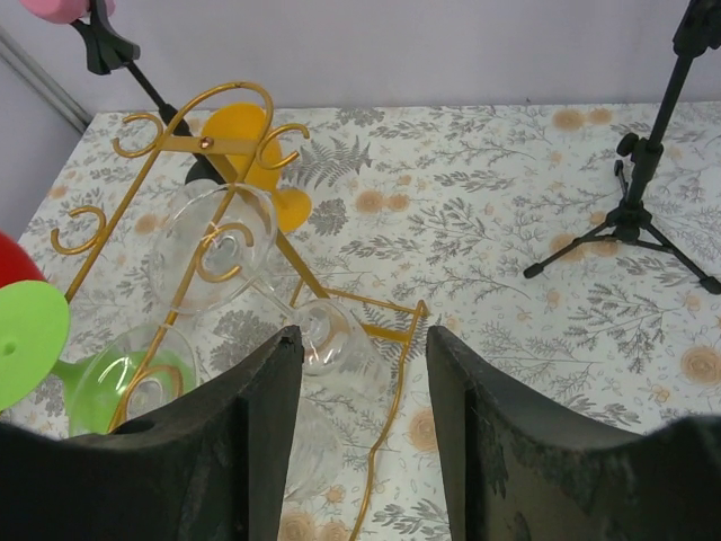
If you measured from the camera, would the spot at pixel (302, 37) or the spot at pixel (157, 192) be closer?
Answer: the spot at pixel (302, 37)
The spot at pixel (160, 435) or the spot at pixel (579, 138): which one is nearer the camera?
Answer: the spot at pixel (160, 435)
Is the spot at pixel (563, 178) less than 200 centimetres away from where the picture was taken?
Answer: yes
